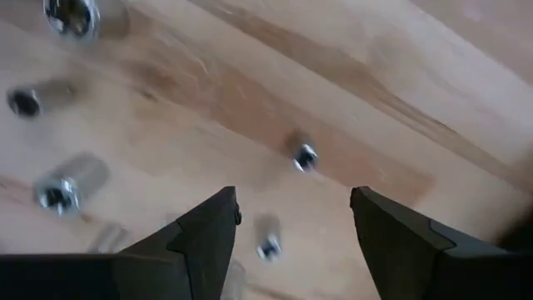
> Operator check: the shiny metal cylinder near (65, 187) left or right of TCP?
Left
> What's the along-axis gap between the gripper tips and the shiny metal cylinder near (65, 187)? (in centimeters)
1 centimeter
